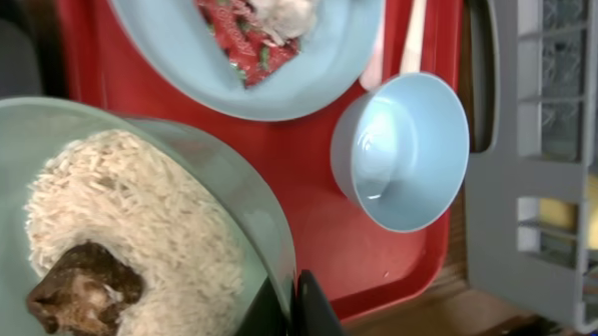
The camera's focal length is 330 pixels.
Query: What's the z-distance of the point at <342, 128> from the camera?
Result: approx. 239 millimetres
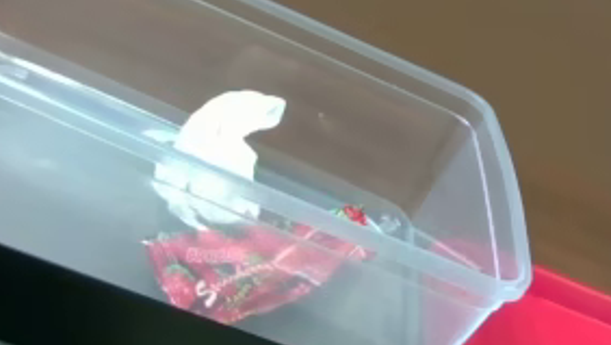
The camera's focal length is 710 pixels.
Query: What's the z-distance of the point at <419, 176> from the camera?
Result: approx. 436 millimetres
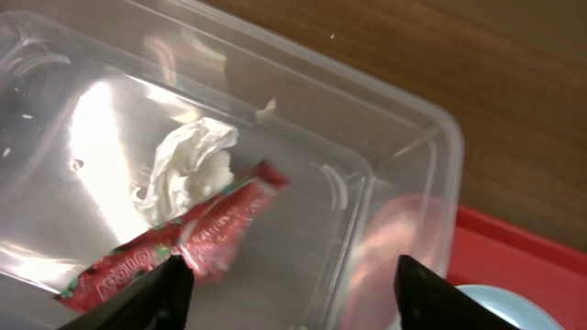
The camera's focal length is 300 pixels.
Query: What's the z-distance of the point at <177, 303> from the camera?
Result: approx. 85 millimetres
